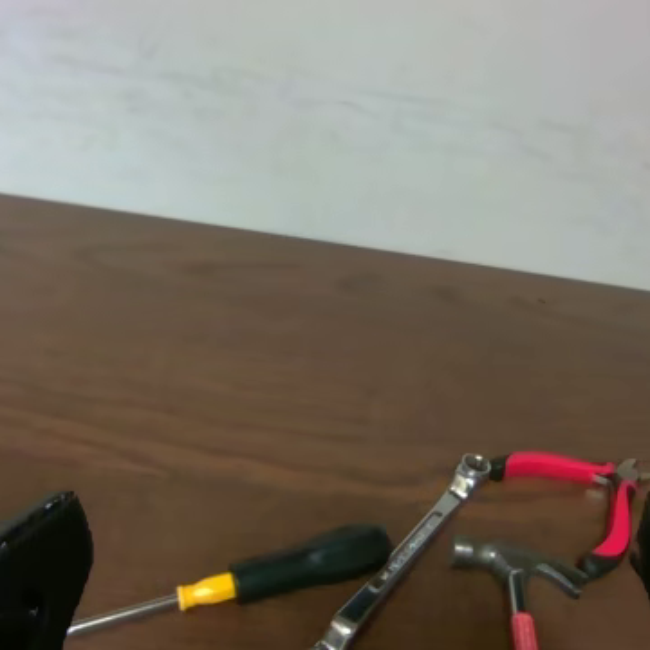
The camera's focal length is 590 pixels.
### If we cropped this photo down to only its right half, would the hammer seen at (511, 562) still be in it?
yes

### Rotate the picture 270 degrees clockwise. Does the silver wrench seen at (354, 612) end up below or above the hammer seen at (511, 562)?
below

